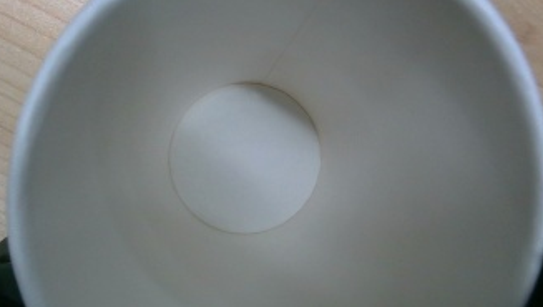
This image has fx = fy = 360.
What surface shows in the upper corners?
A light brown wood-grain surface shows there.
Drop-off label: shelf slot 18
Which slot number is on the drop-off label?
Slot 18
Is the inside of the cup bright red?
No, the inside of the cup is white or pale grey.
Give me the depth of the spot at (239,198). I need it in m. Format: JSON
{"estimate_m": 0.138}
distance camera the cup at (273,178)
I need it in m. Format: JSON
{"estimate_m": 0.138}
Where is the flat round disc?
The disc is in the cup, forming its bottom.
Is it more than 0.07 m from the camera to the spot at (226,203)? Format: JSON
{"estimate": true}
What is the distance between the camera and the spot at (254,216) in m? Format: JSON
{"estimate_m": 0.140}
